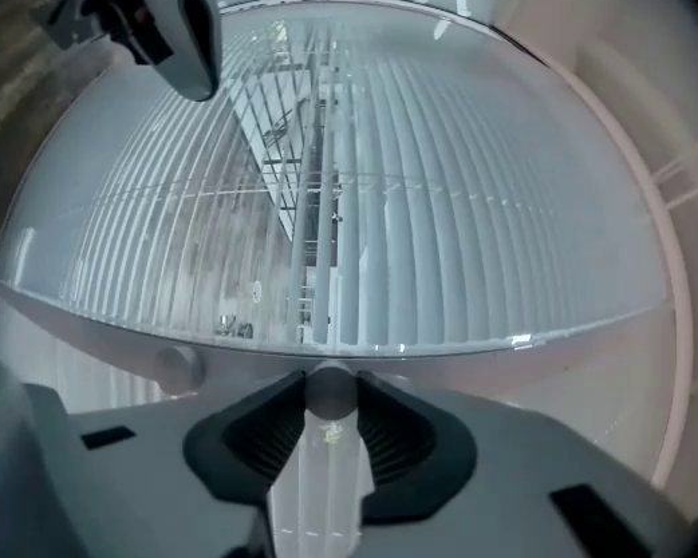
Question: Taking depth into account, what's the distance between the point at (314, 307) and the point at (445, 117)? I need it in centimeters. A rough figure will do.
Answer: Just about 30 centimeters.

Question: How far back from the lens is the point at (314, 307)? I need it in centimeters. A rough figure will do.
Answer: Estimated at 16 centimeters.

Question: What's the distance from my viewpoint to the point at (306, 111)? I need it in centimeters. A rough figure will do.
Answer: Maybe 21 centimeters.

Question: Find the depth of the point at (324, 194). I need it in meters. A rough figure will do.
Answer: Close to 0.18 meters.

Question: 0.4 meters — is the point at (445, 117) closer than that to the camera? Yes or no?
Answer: yes

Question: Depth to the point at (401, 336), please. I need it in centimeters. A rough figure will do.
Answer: It's roughly 16 centimeters from the lens.

